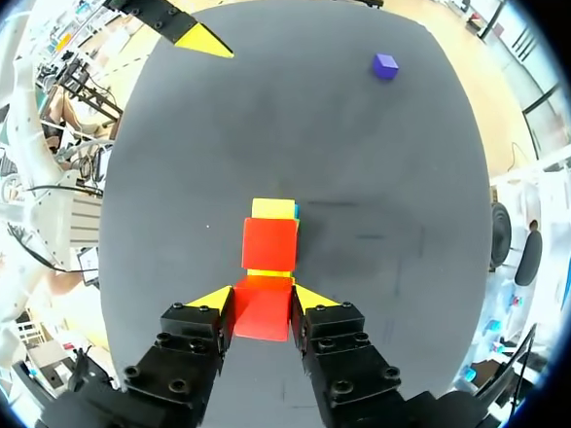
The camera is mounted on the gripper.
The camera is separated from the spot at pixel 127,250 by 239 mm.
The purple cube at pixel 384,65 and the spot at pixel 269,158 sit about 226 mm from each other.
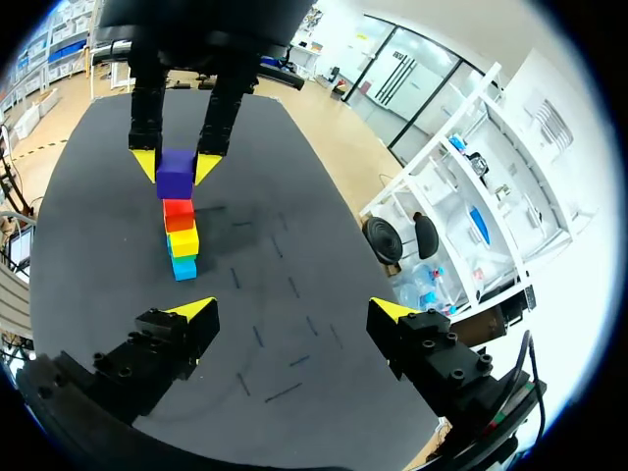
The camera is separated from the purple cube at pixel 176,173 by 133 mm.
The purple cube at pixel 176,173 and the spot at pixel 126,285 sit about 193 mm from each other.
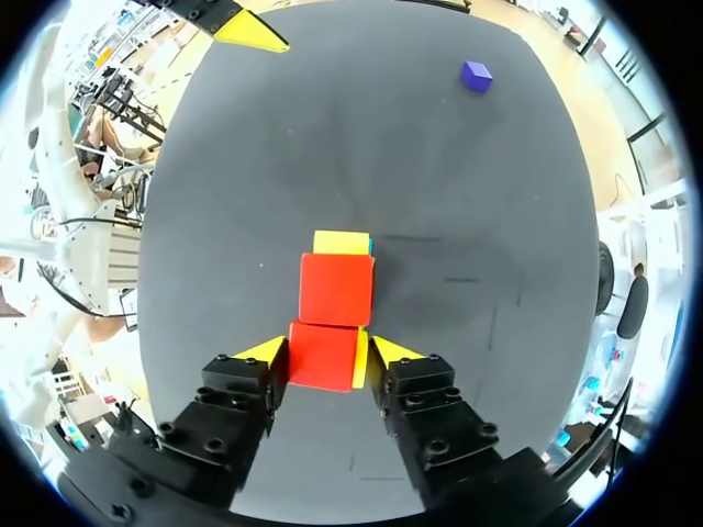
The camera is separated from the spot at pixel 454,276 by 199 mm.
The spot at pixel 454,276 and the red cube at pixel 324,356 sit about 159 mm from each other.
